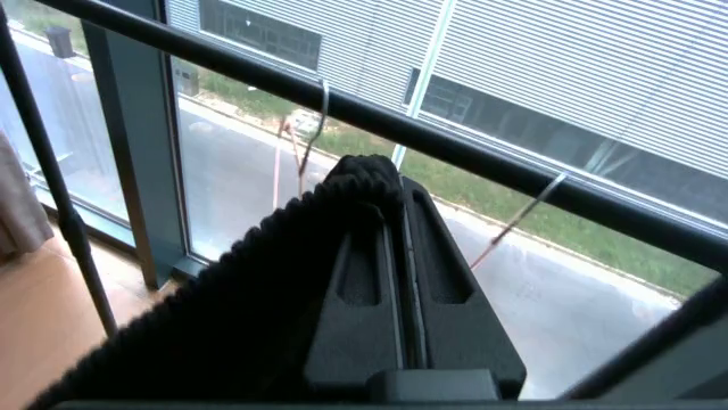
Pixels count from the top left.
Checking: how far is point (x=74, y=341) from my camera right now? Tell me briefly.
106.5 cm.
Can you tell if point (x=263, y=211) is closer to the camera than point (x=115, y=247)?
yes
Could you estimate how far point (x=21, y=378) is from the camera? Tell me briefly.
Roughly 98.5 cm from the viewpoint.
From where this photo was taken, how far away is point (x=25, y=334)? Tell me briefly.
Maybe 106.3 cm.
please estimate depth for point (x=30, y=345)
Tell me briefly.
About 104.4 cm from the camera.
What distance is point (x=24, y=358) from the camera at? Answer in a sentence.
That's 101.8 cm.
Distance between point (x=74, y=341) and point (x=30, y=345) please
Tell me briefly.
Approximately 11.2 cm.
